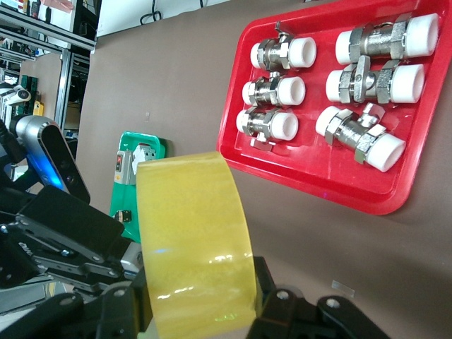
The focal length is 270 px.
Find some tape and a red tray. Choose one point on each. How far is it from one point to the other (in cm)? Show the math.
Tape: at (193, 229), depth: about 11.6 cm
Red tray: at (304, 164), depth: about 41.5 cm
Difference across the image: about 13.5 cm
Depth difference = 41.5 - 11.6 = 29.9 cm
Distance = sqrt(difference across the image^2 + depth difference^2) = sqrt(13.5^2 + 29.9^2) = 32.8 cm
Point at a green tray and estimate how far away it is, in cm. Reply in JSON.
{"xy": [124, 193], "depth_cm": 84.8}
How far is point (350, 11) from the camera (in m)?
0.352
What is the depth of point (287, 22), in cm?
41.4
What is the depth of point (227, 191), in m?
0.126
